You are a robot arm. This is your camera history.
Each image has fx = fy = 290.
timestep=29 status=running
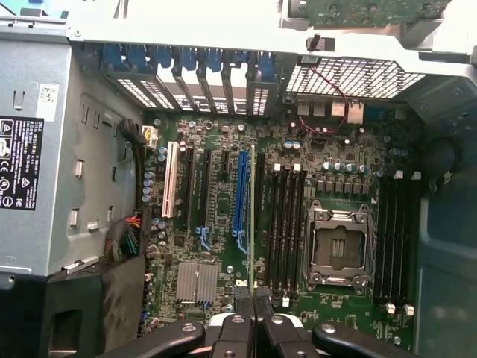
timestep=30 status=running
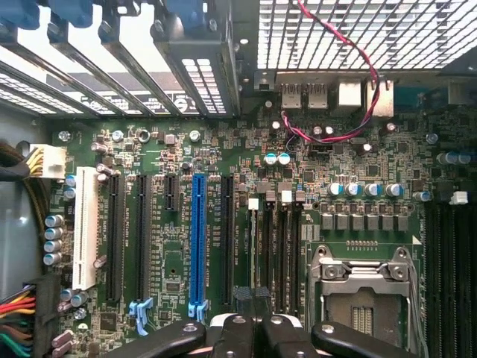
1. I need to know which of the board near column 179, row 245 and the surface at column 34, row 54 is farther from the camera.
board near column 179, row 245
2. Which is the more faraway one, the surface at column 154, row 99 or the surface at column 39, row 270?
surface at column 39, row 270
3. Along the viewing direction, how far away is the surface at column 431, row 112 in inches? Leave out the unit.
8.2
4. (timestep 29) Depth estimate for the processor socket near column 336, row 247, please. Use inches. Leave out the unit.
13.1
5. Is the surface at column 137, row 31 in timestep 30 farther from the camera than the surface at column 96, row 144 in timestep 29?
no
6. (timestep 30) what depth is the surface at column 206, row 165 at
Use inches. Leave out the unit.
8.6
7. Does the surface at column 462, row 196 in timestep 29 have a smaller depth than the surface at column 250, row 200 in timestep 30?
no
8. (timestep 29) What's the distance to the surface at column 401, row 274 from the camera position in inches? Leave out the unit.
13.0
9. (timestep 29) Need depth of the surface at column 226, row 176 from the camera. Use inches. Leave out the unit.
13.5
